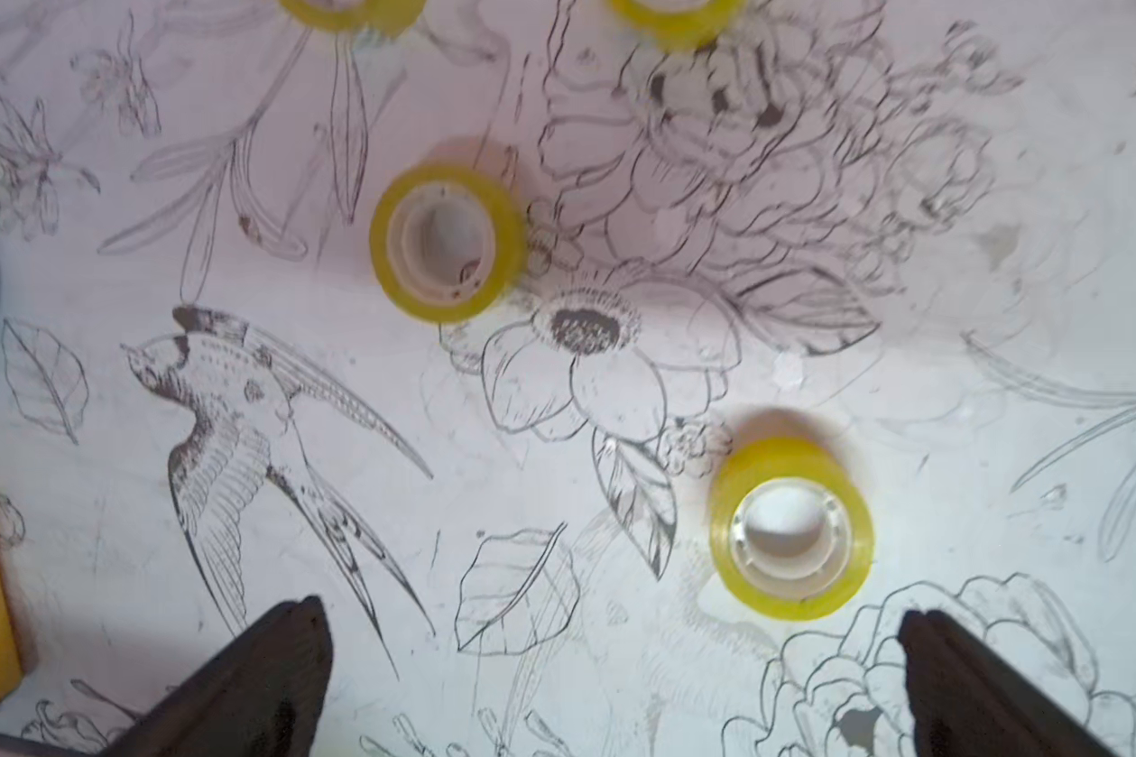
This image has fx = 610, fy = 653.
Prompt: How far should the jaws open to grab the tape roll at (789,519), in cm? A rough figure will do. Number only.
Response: 5

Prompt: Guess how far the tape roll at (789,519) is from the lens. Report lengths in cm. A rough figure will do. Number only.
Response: 20

